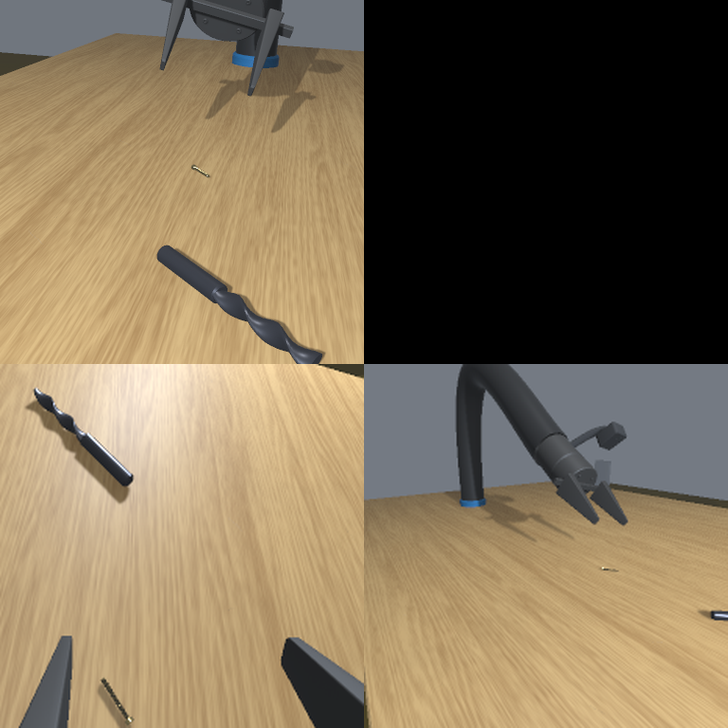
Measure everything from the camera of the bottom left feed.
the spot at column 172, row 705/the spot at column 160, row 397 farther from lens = spot at column 160, row 397
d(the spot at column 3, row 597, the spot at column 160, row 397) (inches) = 11
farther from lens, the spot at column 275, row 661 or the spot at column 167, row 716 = spot at column 275, row 661
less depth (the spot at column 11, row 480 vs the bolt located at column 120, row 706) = bolt located at column 120, row 706
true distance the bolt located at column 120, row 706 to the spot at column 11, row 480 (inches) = 7
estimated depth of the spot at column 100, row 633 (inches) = 9
